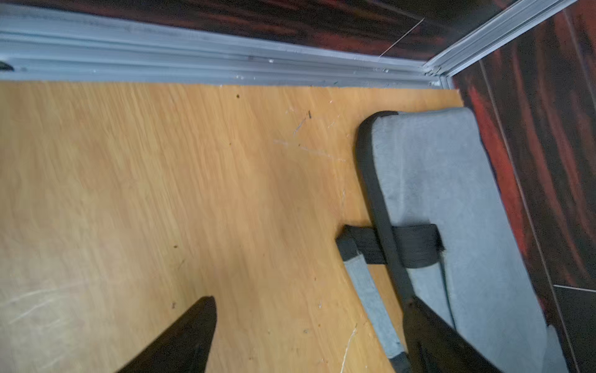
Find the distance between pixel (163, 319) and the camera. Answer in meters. Its depth is about 0.13 meters.
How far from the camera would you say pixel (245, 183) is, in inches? Around 7 inches.
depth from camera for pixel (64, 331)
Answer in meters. Looks like 0.11 meters.
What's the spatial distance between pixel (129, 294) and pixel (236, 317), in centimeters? They're about 7 centimeters apart.
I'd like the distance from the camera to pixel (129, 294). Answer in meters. Approximately 0.12 meters.
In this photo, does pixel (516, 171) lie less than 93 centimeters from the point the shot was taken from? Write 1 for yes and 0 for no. 1
